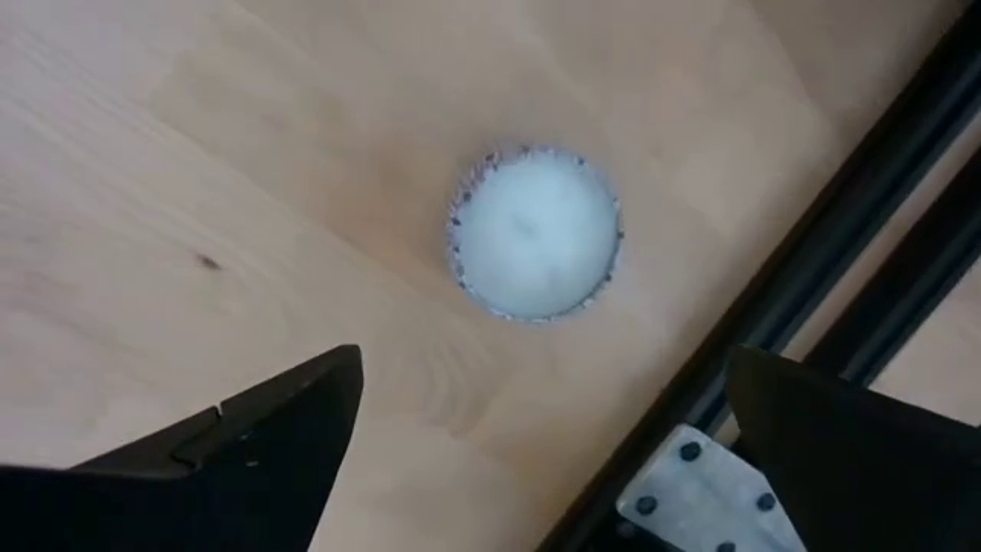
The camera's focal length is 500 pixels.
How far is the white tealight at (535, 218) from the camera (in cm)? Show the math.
Real size: about 6.0 cm
Endpoints: (535, 149), (535, 319)
Apparent size = 319 - 149 = 170 px
Depth = focal length * real size / apparent size = 500 * 6.0 / 170 = 17.6 cm
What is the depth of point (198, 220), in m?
0.177
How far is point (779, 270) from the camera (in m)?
0.224
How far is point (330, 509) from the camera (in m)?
0.218
